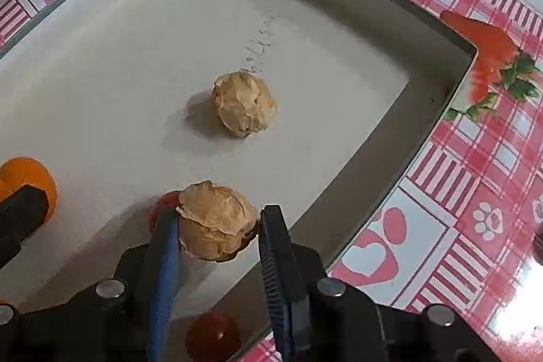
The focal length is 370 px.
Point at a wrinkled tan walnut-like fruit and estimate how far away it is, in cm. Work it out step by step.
Location: (242, 98)
Endpoints: (229, 73), (258, 131)
Size in the image = √((258 - 229)² + (131 - 73)²) = 65 px
Actual size ≈ 2.9 cm
Depth = focal length × actual size / size in the image = 370 × 2.9 / 65 = 16.5 cm
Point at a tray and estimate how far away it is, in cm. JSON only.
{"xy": [101, 90], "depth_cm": 21.0}
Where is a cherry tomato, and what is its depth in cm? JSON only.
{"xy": [212, 340], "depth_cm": 12.6}
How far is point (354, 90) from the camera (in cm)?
18.1
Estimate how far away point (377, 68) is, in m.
0.183
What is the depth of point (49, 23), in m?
0.214
